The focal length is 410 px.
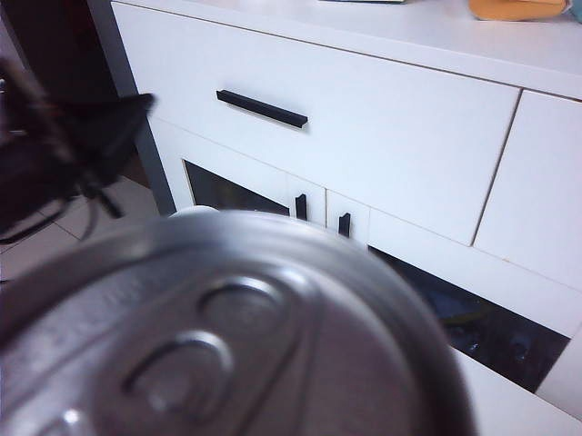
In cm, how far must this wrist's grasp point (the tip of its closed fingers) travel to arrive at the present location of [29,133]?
31.1

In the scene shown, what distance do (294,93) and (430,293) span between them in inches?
12.70

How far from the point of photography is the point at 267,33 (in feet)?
1.600

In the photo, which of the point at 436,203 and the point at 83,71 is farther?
the point at 83,71

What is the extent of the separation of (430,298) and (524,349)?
12.4cm

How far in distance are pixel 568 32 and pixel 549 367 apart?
38.0 cm

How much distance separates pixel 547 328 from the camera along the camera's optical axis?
47.3 cm

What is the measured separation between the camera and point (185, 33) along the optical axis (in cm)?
57.9

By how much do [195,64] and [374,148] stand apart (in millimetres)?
301

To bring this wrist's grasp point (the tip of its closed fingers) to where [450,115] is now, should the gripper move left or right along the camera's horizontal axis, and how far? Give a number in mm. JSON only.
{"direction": "right", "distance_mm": 159}

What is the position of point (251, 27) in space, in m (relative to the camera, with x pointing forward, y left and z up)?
(0.499, 0.054, 0.227)

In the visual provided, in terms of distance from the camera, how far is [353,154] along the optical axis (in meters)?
0.509

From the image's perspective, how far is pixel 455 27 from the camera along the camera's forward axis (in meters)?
0.412

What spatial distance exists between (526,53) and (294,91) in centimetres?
25.3

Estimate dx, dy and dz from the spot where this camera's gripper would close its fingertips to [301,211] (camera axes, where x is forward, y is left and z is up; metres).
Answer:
(0.524, -0.017, 0.045)

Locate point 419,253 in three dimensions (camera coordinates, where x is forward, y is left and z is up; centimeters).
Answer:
(53.4, -15.9, -4.8)

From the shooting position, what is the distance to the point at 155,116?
758mm

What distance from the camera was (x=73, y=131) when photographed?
0.339m

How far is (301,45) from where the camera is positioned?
18.41 inches

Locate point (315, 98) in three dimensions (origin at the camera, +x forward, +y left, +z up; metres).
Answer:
(0.497, -0.023, 0.142)

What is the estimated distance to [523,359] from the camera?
52.5 centimetres

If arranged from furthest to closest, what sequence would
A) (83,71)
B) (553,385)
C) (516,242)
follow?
1. (83,71)
2. (553,385)
3. (516,242)

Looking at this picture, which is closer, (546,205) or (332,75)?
(546,205)

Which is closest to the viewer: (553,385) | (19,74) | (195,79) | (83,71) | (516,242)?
(19,74)

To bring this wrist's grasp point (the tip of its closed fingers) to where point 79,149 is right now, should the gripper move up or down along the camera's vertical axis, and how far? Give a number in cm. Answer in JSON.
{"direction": "up", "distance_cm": 9.2}

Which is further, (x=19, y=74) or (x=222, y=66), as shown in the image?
(x=222, y=66)

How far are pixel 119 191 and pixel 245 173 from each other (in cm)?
168.3
